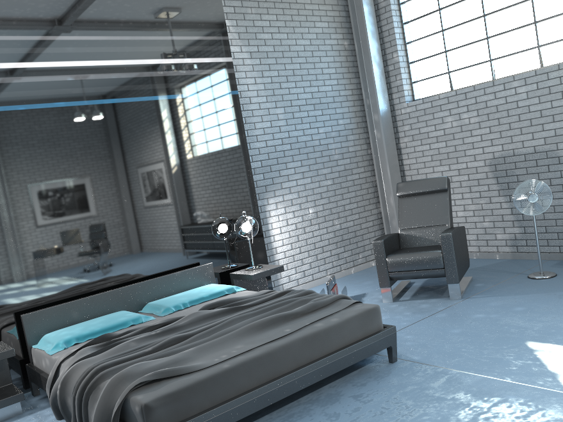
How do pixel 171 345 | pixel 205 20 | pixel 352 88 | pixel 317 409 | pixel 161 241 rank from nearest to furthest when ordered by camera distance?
pixel 317 409 → pixel 171 345 → pixel 161 241 → pixel 205 20 → pixel 352 88

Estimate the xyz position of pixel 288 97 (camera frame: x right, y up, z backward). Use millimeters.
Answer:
(82, 1337, -6720)

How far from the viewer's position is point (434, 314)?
4.93 metres

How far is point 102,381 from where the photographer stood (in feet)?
10.7

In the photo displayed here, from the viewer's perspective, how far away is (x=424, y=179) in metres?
5.99

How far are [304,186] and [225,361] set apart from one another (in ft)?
12.4

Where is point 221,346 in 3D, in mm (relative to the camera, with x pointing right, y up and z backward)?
(-374, -839, -3507)

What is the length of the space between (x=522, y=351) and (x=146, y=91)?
12.8 feet

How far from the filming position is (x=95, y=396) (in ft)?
10.5

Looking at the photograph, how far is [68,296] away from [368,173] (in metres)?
4.17

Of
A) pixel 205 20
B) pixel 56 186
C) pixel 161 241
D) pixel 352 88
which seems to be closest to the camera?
pixel 56 186

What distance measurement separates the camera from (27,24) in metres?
4.78

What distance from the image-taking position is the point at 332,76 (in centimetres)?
717

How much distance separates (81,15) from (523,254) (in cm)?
519

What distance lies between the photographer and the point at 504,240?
21.5 ft

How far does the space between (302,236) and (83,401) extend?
3859mm

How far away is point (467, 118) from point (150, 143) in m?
3.64

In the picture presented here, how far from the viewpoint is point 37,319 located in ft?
15.0

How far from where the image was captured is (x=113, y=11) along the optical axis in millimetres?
5262

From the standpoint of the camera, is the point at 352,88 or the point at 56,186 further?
the point at 352,88

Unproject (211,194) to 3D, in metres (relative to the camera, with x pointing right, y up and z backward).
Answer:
(-0.72, 0.16, -5.82)

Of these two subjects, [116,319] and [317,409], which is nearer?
[317,409]
